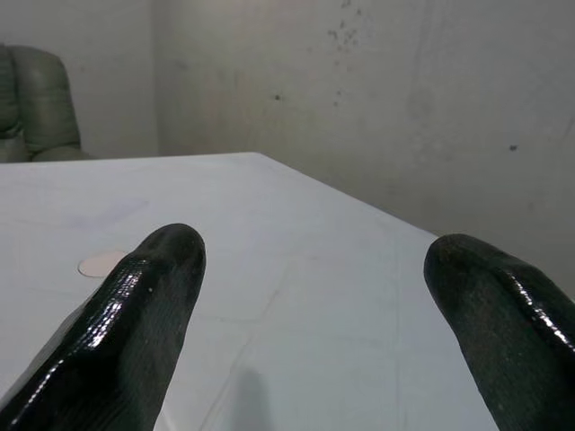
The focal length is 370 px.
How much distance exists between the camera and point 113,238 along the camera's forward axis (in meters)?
0.398

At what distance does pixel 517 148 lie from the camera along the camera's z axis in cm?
49.7

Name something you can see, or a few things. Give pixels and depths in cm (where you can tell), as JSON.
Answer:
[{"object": "white table", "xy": [305, 296], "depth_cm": 33.6}, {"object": "grey wall", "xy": [377, 99]}]

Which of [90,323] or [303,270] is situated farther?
[303,270]

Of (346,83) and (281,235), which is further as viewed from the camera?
(346,83)

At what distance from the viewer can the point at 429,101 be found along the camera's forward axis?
596 mm

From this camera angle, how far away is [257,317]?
30.2 centimetres

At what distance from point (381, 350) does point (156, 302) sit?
24.7 centimetres

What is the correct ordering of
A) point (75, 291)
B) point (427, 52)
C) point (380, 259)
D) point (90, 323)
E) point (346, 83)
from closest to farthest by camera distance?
point (90, 323)
point (75, 291)
point (380, 259)
point (427, 52)
point (346, 83)

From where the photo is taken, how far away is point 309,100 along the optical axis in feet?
2.747

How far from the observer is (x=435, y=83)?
1.914 ft

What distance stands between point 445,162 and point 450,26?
20.4 centimetres

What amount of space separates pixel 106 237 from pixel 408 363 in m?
0.329

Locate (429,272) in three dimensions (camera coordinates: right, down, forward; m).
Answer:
(0.037, 0.016, 0.099)

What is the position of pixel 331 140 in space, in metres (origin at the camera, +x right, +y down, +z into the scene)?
(0.086, -0.164, 0.818)

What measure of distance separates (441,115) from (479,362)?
0.572 meters

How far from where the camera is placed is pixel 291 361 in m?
0.261

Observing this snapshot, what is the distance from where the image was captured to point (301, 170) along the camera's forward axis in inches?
34.77
